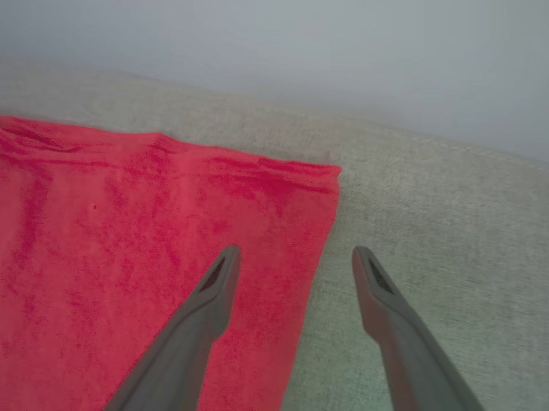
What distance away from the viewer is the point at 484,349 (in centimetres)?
13.7

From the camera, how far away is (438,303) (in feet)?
0.477

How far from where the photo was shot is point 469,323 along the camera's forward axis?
5.56 inches

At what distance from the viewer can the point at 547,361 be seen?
0.134 meters

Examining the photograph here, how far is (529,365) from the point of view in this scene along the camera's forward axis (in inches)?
5.27

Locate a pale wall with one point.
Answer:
(327,57)
